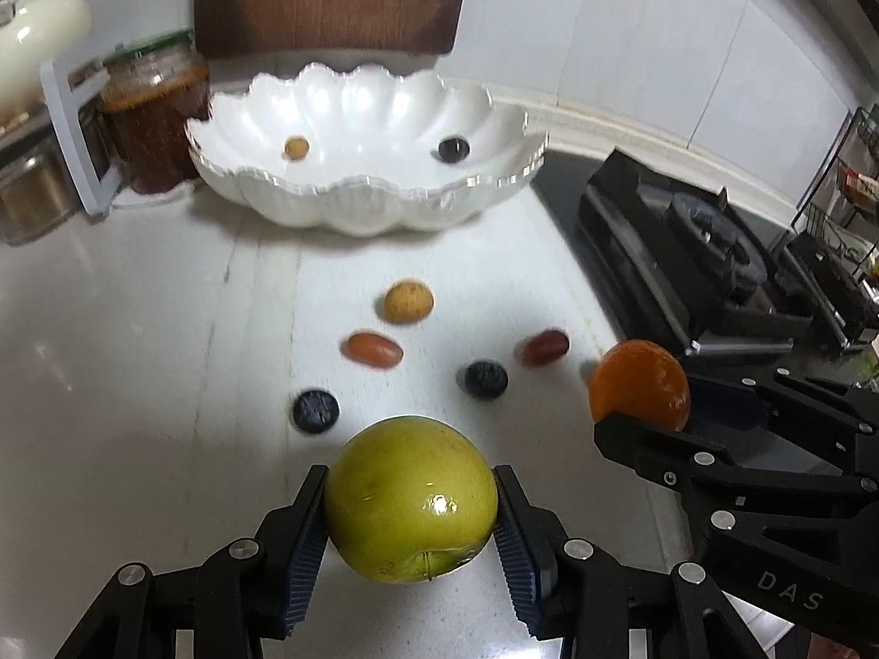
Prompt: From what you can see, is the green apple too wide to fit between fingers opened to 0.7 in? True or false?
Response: True

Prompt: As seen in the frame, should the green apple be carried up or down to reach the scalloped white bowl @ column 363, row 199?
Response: Up

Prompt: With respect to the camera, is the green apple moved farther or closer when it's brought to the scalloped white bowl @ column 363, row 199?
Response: Farther

